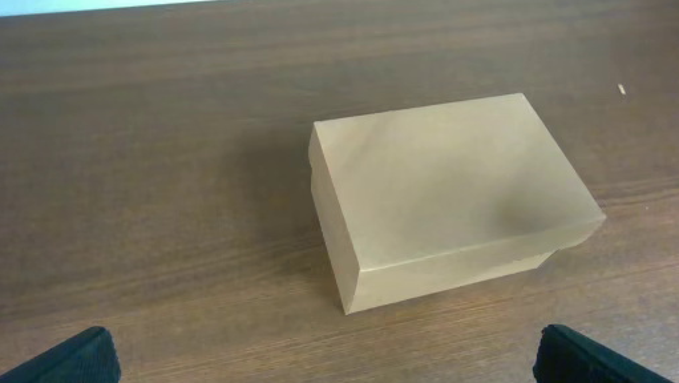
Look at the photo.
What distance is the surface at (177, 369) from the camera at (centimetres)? Around 33.4 centimetres
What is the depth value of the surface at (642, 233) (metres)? Around 0.444 metres
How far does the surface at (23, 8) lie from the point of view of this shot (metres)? Around 0.545 metres
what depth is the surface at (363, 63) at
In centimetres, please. Around 55.0 centimetres
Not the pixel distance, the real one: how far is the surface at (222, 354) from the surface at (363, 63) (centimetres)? Around 38.0 centimetres
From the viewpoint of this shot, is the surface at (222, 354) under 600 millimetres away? Yes
